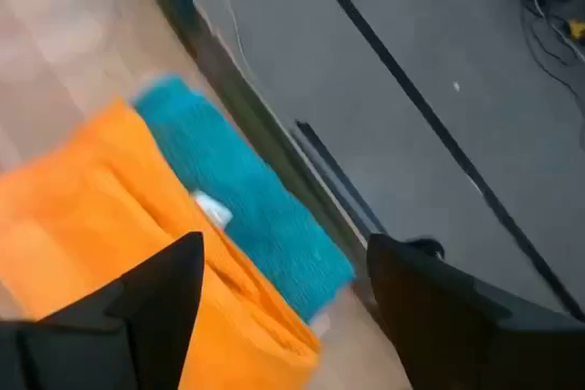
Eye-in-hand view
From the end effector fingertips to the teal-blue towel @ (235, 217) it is 79 millimeters.
